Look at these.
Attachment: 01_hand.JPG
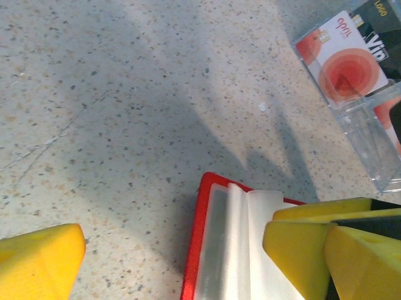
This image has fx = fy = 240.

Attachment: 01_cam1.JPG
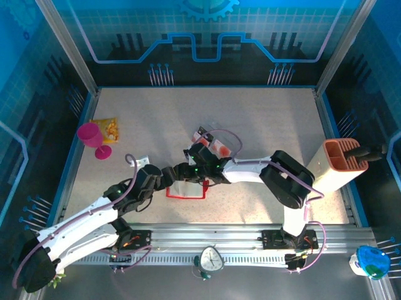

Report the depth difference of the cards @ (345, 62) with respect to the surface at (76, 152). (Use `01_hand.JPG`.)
roughly 88 millimeters
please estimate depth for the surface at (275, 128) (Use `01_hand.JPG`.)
roughly 235 millimeters
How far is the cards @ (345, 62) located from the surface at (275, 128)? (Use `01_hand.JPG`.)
roughly 106 millimeters
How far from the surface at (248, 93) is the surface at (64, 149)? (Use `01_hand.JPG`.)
roughly 163 millimeters
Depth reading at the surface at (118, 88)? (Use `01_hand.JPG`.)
roughly 185 millimeters
